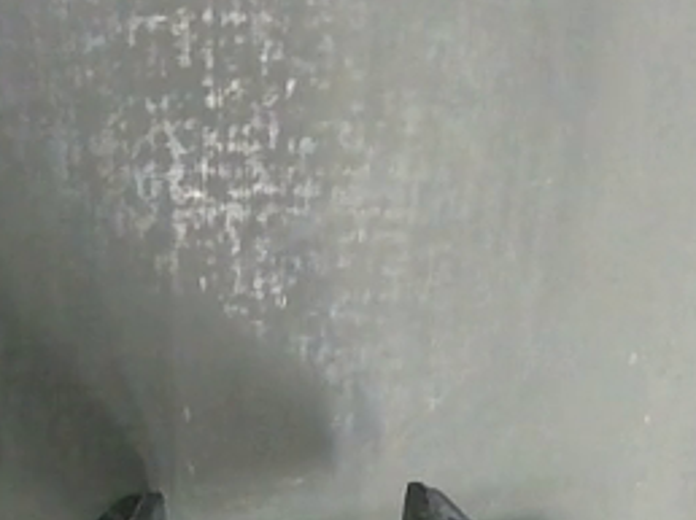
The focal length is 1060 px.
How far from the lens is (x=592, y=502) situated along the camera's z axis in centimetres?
18.8

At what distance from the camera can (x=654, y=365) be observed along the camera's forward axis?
0.605ft

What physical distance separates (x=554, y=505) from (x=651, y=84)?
2.83 inches

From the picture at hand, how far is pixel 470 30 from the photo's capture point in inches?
5.80

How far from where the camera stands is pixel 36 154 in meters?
0.124

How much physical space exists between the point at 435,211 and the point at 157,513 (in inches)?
2.27

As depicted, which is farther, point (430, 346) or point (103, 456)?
point (430, 346)

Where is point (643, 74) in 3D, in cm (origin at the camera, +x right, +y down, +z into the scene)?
(4.4, -2.7, 16.4)

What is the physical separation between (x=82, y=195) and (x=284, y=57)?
0.031m

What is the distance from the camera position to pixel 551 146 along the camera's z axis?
0.160m

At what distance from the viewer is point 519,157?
0.158m

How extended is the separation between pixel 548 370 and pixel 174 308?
0.067 m

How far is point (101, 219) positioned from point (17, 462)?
0.034 metres

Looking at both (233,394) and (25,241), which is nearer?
(25,241)

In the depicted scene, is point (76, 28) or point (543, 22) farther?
point (543, 22)

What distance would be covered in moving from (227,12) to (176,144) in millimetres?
17

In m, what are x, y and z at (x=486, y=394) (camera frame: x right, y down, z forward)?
(0.022, 0.022, 0.169)

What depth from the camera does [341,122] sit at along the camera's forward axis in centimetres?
14.2

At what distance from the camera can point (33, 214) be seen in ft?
0.413

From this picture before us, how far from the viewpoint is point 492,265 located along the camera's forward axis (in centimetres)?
16.2

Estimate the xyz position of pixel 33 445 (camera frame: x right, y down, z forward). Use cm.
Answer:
(-4.1, 2.4, 13.5)
